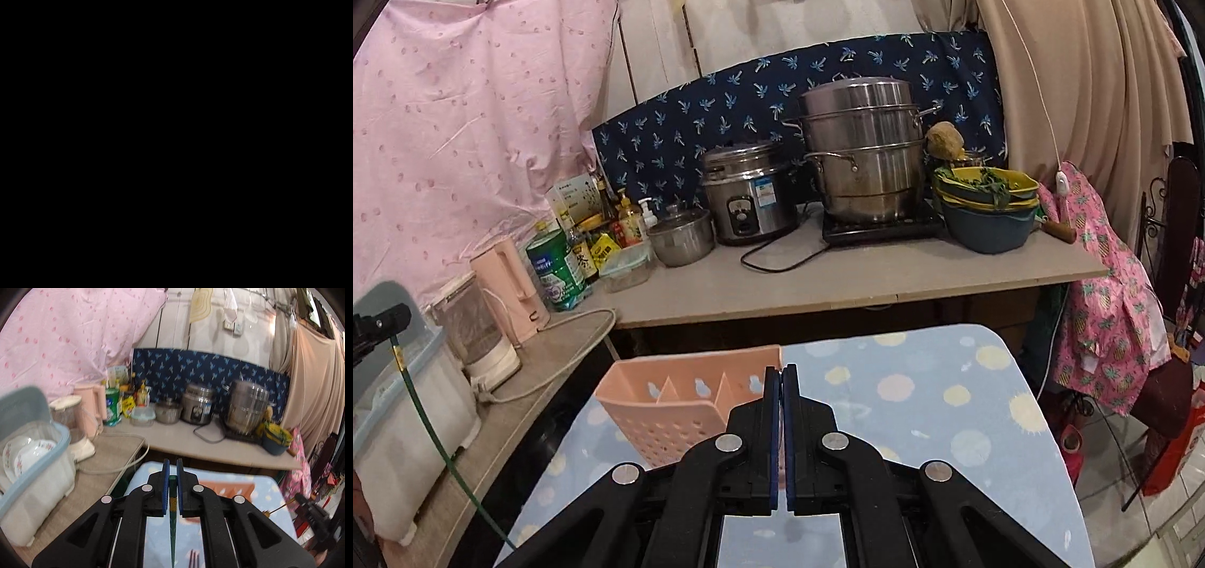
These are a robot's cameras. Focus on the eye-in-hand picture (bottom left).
Length of the straight line joining the green chopstick at (173, 505) and the point at (149, 416)?
=> I get 700 mm.
Tell me the distance from the viewpoint to the green chopstick at (173, 505).
=> The camera is 106 mm from the green chopstick at (173, 505).
what is distance of the point at (149, 416) to the camera
=> Estimated at 777 mm.
Give me the range from the camera to the point at (136, 400).
=> Approximately 974 mm.
quick check: the point at (211, 463) or the point at (216, 386) closer to cam?
=> The point at (211, 463) is the nearer one.
